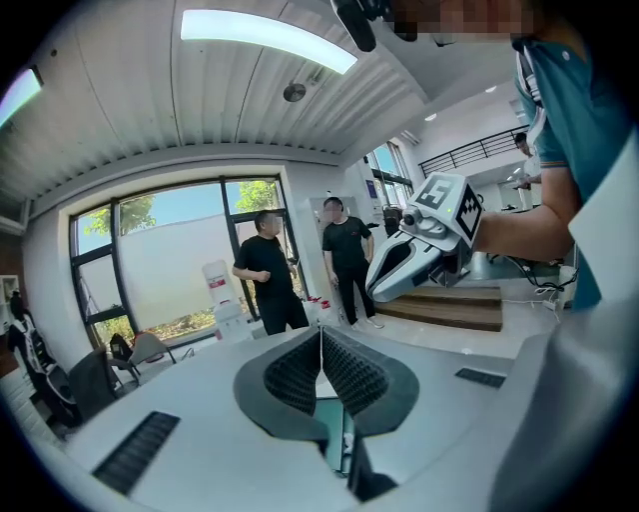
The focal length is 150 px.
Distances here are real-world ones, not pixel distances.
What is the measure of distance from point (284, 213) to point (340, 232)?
1386mm

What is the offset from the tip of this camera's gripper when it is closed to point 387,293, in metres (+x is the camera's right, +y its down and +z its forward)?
(0.075, -0.006, 0.062)

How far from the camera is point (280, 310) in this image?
1.412 metres

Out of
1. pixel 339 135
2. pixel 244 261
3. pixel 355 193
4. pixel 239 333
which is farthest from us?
pixel 355 193

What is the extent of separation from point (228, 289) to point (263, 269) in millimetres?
699

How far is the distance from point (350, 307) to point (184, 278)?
2677 millimetres

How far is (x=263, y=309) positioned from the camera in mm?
1393

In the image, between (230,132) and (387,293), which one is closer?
(387,293)

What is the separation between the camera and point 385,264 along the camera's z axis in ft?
0.675

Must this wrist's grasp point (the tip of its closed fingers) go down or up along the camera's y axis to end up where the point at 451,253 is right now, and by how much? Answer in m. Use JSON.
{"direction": "up", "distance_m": 0.055}

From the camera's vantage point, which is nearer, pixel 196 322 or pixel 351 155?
pixel 196 322

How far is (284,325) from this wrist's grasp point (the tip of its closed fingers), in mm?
1531

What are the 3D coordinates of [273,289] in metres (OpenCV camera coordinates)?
(-0.459, 0.340, 1.408)

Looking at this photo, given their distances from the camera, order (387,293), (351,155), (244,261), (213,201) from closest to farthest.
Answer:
1. (387,293)
2. (244,261)
3. (213,201)
4. (351,155)

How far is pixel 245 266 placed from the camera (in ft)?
4.393

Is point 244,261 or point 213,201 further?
point 213,201

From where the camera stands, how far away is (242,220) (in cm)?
239.4

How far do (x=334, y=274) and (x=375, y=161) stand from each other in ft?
16.366

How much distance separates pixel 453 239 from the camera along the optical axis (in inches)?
5.62

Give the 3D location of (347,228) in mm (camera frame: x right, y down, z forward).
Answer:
(377, -356, 2020)

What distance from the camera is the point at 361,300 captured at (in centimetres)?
245.5

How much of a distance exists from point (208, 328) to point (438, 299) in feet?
12.347

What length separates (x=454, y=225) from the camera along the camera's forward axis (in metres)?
0.133

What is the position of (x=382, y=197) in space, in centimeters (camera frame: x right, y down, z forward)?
(217.1, -198.3, 483.2)

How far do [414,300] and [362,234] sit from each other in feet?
5.036

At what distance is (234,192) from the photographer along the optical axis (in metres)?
2.372

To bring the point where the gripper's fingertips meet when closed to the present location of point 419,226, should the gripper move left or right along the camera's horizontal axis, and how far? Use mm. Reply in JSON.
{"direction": "right", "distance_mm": 128}
